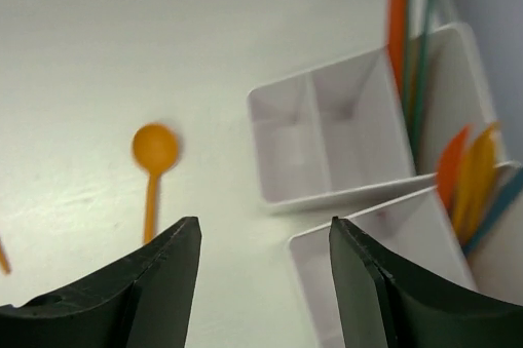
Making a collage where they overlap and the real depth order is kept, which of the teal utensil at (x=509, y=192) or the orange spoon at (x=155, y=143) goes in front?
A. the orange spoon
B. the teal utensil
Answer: B
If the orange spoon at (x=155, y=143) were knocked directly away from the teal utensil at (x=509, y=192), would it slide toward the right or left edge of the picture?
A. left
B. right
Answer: A
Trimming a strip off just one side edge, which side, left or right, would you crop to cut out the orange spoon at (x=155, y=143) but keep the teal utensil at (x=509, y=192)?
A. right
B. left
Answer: B
